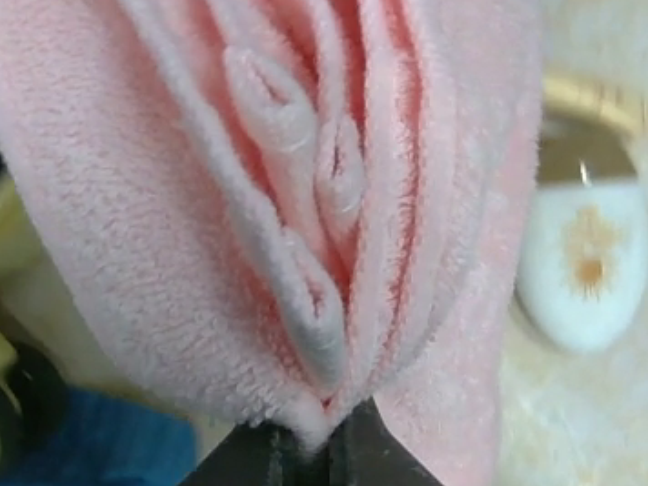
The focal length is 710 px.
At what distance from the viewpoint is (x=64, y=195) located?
100mm

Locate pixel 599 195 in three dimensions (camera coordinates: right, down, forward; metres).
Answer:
(0.120, -0.020, 0.313)

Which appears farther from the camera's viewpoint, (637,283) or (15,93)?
(637,283)

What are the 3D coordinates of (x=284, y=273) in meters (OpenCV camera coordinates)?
(-0.005, 0.004, 0.099)

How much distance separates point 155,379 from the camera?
10.2 centimetres

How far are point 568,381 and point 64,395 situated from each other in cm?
24.0

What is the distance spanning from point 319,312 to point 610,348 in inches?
10.85

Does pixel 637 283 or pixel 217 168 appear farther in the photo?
pixel 637 283

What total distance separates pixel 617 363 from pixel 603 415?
0.086 feet

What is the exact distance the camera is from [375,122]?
104mm

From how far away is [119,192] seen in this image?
10.1 cm

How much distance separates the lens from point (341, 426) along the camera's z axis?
107 mm

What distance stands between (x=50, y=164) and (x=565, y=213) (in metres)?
0.26

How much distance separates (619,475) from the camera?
33.3cm

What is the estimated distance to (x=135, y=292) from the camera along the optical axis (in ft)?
0.33

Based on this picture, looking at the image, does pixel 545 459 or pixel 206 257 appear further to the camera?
pixel 545 459

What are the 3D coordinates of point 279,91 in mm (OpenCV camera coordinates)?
(-6, -21, 102)

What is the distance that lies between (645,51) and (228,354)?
12.07 inches

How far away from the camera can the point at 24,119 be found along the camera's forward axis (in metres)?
0.10

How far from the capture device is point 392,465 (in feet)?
0.30
